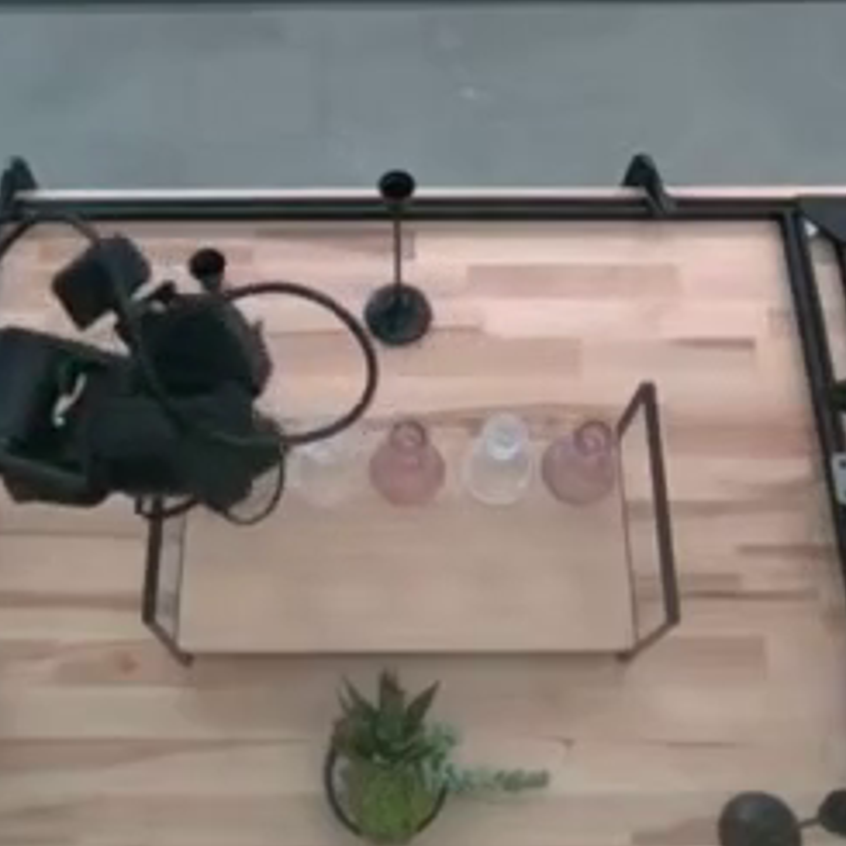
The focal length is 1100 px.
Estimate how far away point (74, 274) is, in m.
0.715
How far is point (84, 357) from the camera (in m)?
0.623
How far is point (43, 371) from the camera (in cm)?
60.4
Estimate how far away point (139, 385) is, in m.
0.673
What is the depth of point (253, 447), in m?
0.723
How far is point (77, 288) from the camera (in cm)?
71.8
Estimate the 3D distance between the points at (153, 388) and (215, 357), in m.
0.045
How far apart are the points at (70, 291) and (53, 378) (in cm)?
12.6
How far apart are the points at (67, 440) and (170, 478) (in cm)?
6.3
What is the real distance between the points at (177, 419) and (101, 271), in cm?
15.7
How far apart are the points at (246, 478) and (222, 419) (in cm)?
13.6
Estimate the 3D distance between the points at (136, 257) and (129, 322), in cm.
4.4
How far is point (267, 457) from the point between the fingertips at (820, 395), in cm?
39.3
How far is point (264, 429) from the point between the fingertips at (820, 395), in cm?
39.4
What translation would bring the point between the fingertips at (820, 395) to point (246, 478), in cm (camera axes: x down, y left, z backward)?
5.5, 40.3, 3.9
